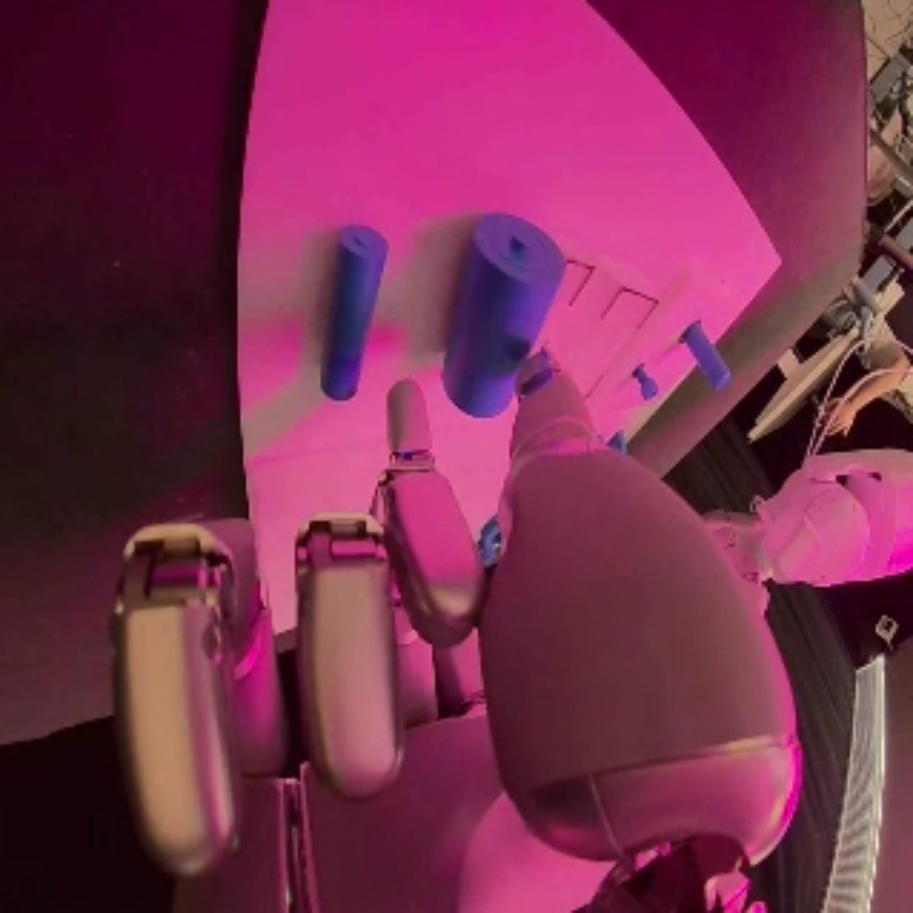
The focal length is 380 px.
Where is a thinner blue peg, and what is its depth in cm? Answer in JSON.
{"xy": [347, 310], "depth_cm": 10.5}
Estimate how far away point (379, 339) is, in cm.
13.9
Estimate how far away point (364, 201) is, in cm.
9.6
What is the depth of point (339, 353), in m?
0.116
